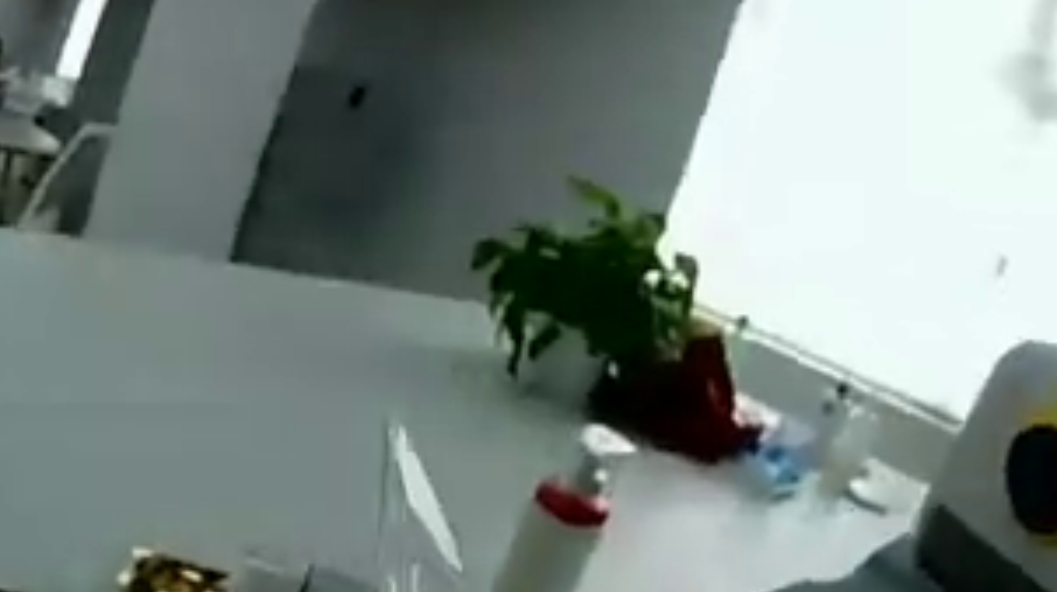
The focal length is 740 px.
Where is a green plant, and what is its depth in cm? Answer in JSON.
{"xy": [596, 285], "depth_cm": 111.7}
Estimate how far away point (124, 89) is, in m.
2.530
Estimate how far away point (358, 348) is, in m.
1.081
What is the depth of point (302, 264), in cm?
378.8
